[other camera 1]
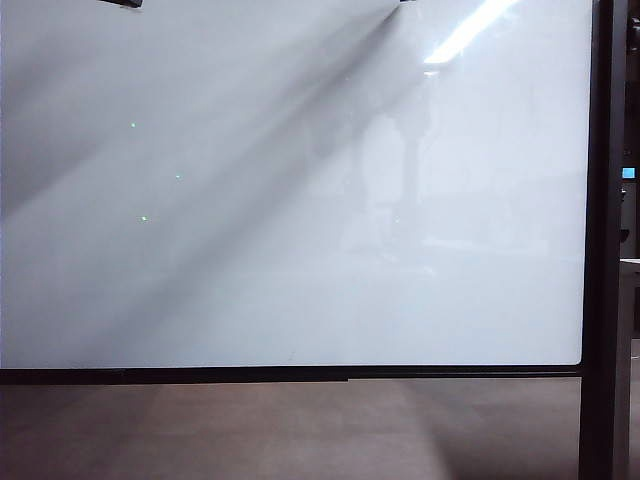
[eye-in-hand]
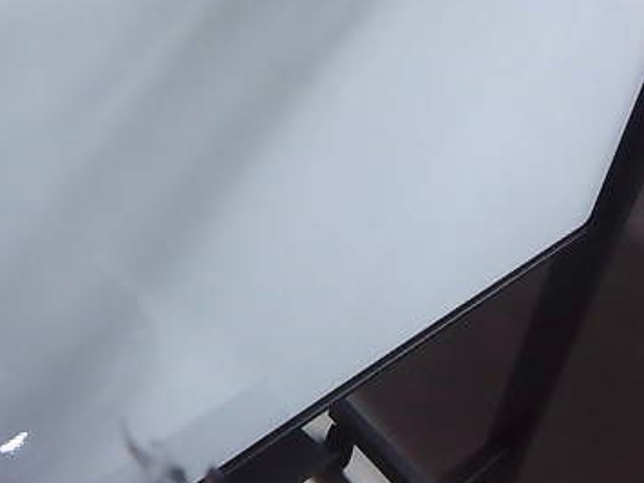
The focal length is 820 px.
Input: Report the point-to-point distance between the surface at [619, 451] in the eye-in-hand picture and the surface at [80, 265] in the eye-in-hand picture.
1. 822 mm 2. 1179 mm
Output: 2
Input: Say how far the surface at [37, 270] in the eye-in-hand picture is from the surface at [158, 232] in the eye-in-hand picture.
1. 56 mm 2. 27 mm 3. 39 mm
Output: 1
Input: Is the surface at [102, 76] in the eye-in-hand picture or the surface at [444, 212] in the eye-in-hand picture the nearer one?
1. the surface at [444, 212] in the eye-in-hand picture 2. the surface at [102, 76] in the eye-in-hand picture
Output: 2
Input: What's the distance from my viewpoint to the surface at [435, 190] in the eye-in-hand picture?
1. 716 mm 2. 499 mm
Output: 2
